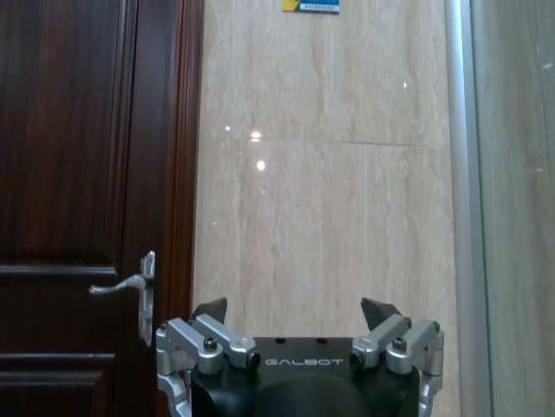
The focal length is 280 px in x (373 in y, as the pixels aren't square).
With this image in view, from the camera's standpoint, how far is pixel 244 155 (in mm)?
551

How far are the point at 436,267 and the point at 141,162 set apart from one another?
65.0cm

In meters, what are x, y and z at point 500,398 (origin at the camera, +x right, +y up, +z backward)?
(0.381, -0.239, -0.486)

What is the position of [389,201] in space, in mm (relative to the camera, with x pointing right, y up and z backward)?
(213, 18, -552)

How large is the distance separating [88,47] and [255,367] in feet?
2.54

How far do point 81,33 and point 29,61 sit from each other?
0.416 feet

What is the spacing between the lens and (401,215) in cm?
55.0

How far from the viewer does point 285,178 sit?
55.0 centimetres

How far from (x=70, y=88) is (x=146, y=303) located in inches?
16.50

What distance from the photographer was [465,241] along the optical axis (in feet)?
1.73

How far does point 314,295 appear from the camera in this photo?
0.53 m

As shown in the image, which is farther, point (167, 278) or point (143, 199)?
point (143, 199)

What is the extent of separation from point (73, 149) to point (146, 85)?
19.9 centimetres

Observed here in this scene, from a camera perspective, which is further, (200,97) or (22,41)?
(22,41)

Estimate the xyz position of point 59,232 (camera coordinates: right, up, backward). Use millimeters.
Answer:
(-498, -31, -624)

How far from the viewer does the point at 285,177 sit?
21.67 inches

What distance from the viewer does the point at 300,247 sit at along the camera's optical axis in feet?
1.77

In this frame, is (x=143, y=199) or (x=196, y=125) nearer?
(x=196, y=125)

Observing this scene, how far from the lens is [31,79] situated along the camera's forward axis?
0.65 m

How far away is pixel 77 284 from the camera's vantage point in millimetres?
617

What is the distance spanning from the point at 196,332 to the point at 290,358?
51 mm
